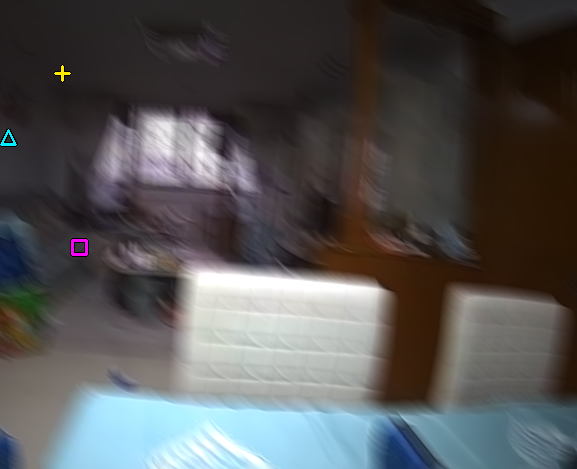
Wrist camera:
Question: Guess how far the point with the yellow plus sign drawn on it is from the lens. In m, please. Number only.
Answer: 4.57

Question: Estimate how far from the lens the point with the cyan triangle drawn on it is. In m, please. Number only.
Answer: 3.90

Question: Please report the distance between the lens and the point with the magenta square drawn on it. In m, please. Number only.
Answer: 3.95

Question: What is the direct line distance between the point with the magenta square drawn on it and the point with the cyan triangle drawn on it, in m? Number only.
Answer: 1.47

